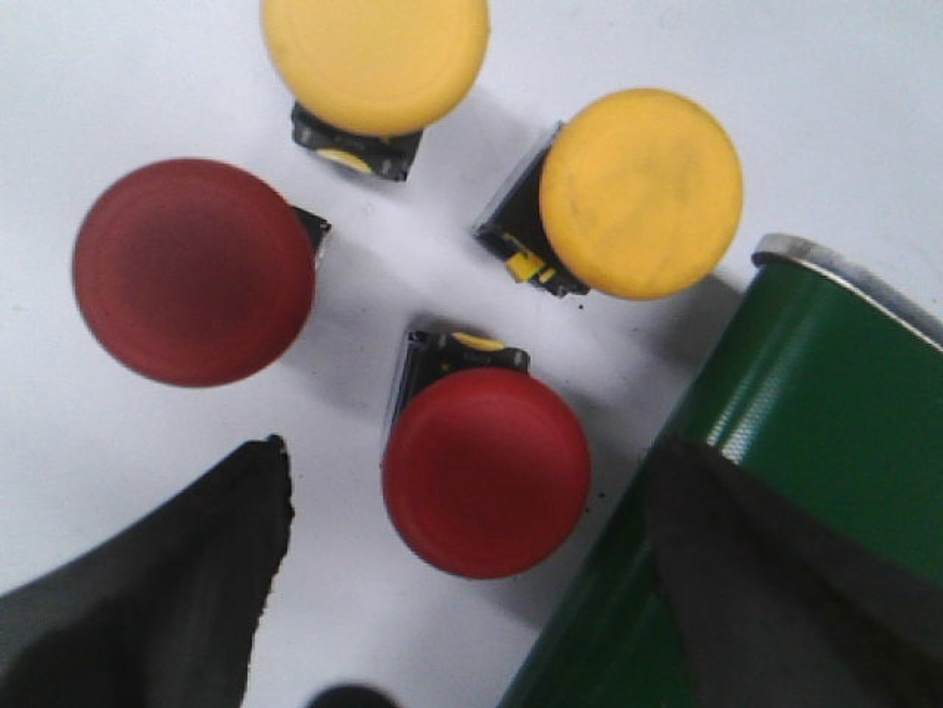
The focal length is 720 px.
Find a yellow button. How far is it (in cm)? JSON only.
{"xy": [640, 180], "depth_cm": 13.0}
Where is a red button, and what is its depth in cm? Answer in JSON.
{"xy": [195, 261], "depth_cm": 12.0}
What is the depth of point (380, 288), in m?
0.20
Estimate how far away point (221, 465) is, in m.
0.11
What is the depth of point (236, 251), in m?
0.12
